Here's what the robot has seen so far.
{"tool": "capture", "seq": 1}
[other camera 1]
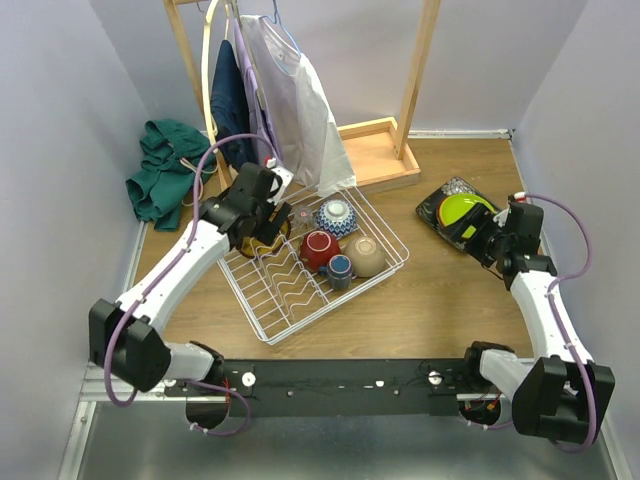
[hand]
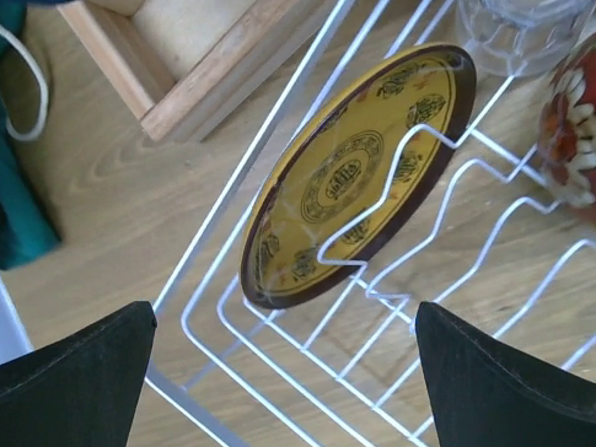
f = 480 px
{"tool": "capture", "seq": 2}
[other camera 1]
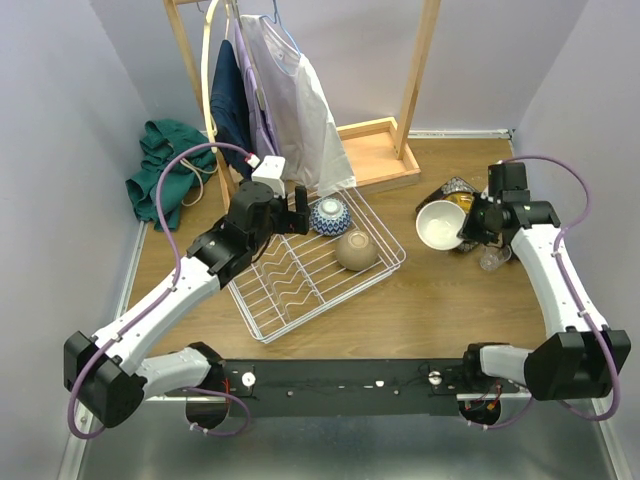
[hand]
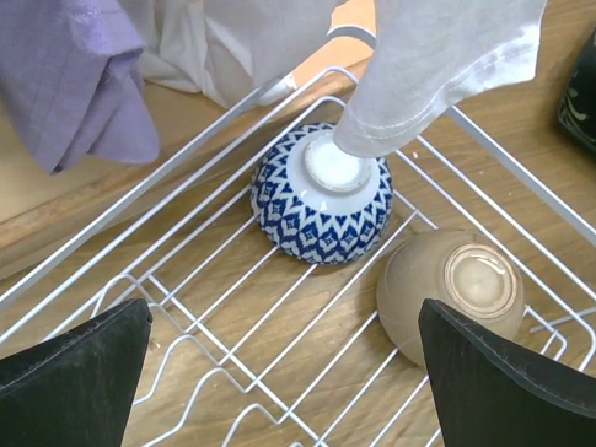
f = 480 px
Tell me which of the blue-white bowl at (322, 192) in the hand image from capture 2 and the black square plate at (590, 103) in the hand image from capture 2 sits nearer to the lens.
Pretty sure it's the blue-white bowl.
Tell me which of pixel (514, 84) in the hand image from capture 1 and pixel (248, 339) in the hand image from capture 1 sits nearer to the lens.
Closer: pixel (514, 84) in the hand image from capture 1
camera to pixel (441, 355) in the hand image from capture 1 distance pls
I'd estimate 119mm.
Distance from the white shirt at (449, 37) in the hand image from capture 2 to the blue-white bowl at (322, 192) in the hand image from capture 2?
About 173mm.
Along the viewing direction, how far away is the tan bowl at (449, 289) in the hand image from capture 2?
It's about 321mm away.
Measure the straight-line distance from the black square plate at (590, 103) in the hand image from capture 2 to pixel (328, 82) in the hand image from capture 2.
Roughly 277mm in a straight line.
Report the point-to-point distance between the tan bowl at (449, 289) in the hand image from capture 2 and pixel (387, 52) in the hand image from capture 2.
Approximately 189mm.
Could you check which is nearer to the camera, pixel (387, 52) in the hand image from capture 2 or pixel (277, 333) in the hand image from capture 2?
The closer one is pixel (387, 52) in the hand image from capture 2.
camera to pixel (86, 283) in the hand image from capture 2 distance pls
Around 364mm.
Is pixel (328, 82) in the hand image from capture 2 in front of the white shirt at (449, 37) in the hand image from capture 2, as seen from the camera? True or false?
false
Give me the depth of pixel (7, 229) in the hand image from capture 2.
It's roughly 318mm from the lens.
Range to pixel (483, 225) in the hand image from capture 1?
287mm or so.
